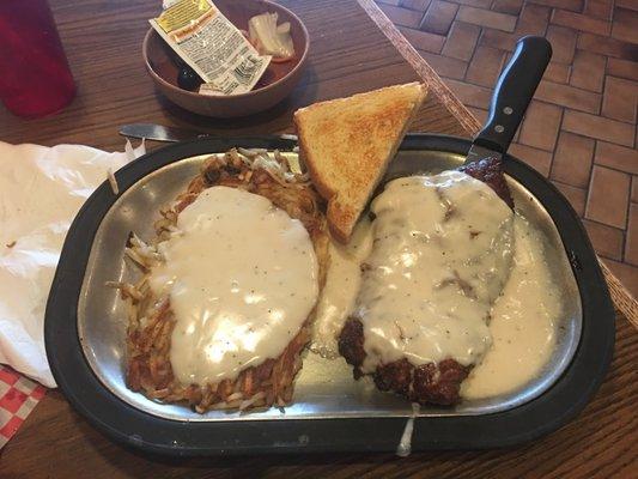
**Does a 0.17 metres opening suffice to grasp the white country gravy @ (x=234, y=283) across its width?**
yes

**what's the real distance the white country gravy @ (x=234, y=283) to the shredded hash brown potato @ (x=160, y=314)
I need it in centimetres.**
4.5 centimetres

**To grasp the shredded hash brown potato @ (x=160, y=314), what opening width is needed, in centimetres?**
11.0 centimetres

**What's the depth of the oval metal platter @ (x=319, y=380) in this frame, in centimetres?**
48.9 centimetres

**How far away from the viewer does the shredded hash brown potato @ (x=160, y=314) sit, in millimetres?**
489 millimetres

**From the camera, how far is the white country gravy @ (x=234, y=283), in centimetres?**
49.5 centimetres

